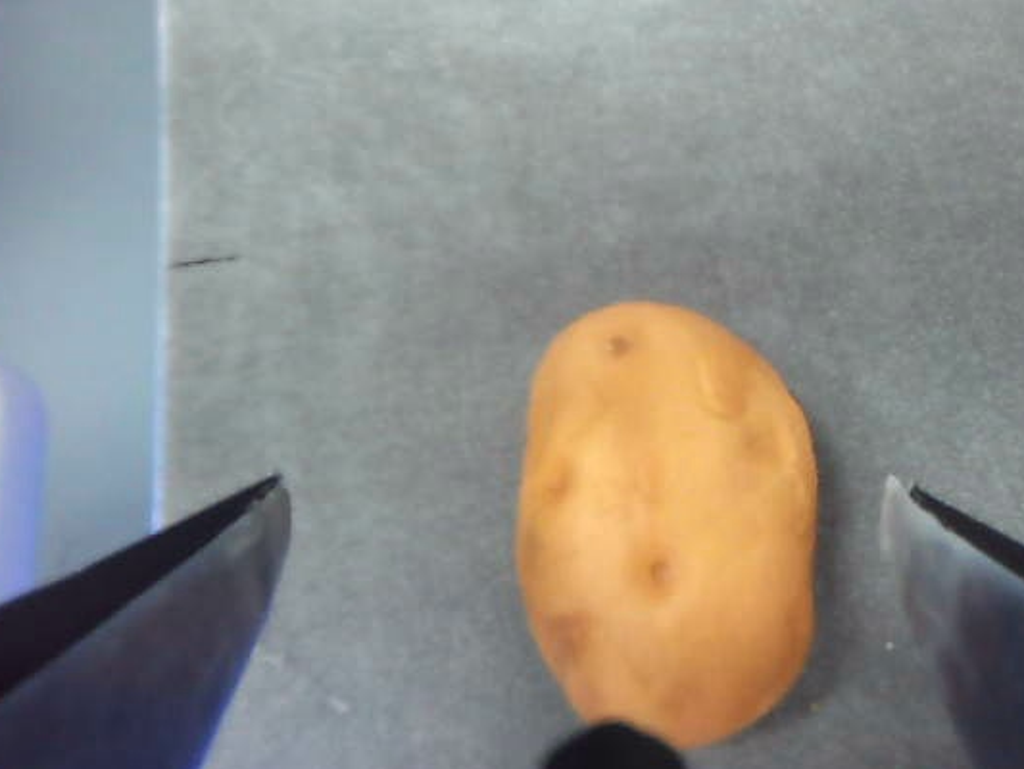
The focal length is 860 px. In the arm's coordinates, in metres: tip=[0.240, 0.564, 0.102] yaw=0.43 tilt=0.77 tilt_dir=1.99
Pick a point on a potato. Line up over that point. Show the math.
Potato: pixel (665, 518)
Where the gripper would land: (600, 525)
Error right in the picture ≈ 0.012 m
Error up in the picture ≈ 0.001 m
Picture right, in the arm's axes = (cos(yaw), sin(yaw)) = (cos(0.43), sin(0.43)) = (0.909, 0.417)
Picture up, in the arm's axes = (-sin(yaw), cos(yaw)) = (-0.417, 0.909)
Move = error right × picture right + error up × picture up = 0.012 × (0.909, 0.417) + 0.001 × (-0.417, 0.909) = (0.010, 0.006) m
Goal = tip + move = (0.240, 0.564) + (0.010, 0.006) = (0.250, 0.570) m
Length of the move = √(0.010² + 0.006²) = 0.012 m
Already lined up (within 0.02 m)? 0.012 < 0.02, so yes
